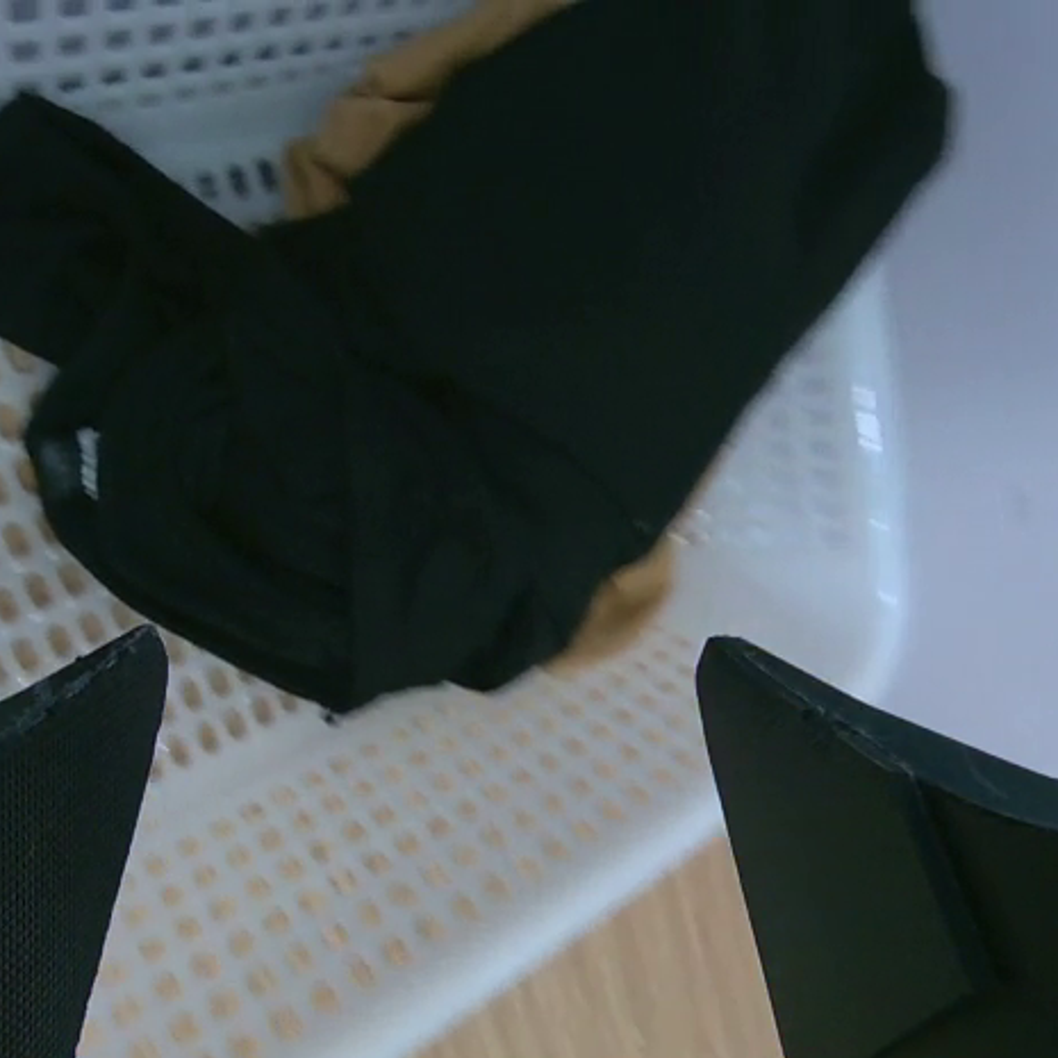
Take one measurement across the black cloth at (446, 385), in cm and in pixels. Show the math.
Physical span ≈ 16.5 cm
Edge pixels: (404, 138), (497, 685)
Span in pixels = √((497 − 404)² + (685 − 138)²) = 555 px
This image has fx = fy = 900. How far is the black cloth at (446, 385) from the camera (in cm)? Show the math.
Distance = focal length × physical span / span in pixels = 900 × 16.5 / 555 = 26.8 cm
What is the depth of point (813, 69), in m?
0.225
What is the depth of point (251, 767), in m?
0.282
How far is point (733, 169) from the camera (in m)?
0.232
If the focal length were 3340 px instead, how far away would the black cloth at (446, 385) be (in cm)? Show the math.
Distance = focal length × physical span / span in pixels = 3340 × 16.5 / 555 = 99.3 cm
